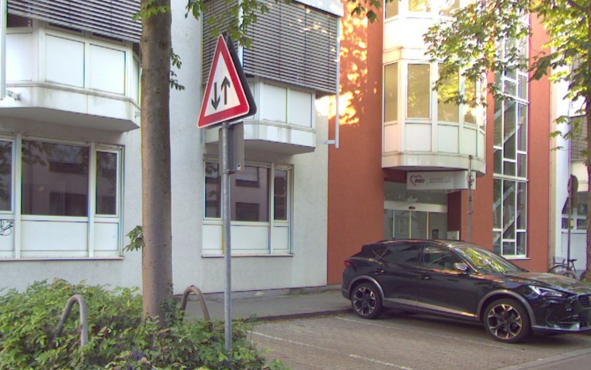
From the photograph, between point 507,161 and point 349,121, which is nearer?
point 349,121

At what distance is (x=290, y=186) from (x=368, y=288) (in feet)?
12.6

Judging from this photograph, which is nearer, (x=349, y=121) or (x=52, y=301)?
(x=52, y=301)

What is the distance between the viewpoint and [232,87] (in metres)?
4.92

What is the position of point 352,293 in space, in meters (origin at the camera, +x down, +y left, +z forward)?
(2.07, -1.10, 11.76)

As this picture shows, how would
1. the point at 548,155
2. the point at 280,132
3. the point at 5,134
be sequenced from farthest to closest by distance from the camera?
the point at 548,155 → the point at 280,132 → the point at 5,134

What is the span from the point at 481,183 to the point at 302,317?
12899 millimetres

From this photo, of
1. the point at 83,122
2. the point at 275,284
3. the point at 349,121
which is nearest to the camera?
the point at 83,122

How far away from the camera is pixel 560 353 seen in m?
8.62

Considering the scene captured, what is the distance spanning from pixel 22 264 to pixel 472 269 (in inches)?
301

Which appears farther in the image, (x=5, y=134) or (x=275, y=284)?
(x=275, y=284)

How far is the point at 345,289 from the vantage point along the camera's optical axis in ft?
39.0

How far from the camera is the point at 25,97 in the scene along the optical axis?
8.65m

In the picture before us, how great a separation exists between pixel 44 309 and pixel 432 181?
14316 mm

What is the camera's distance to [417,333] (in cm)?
954

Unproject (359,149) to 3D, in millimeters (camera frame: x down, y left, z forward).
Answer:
(-921, -1720, 16851)

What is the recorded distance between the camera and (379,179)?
19770 millimetres

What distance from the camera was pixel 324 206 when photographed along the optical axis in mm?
15734

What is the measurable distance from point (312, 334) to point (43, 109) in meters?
5.61

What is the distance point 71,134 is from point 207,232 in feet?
12.2

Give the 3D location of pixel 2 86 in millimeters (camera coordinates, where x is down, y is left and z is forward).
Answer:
(-1448, 4405, 8334)

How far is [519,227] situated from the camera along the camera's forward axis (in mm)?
23740

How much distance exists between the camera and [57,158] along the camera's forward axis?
45.4 ft
